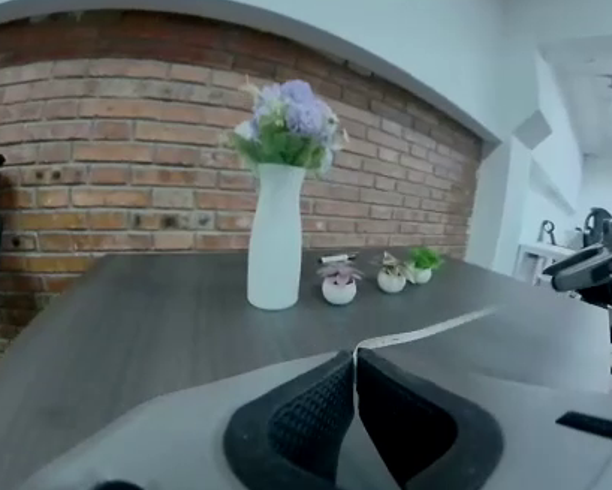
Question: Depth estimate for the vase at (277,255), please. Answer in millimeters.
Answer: 361 millimeters

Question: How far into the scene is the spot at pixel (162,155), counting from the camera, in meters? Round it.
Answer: 0.55 meters

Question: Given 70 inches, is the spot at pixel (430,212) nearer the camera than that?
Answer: yep

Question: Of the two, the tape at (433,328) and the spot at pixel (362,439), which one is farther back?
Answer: the tape at (433,328)

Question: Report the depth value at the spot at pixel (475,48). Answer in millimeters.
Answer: 697 millimeters

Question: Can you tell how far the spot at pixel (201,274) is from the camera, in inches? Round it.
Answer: 19 inches

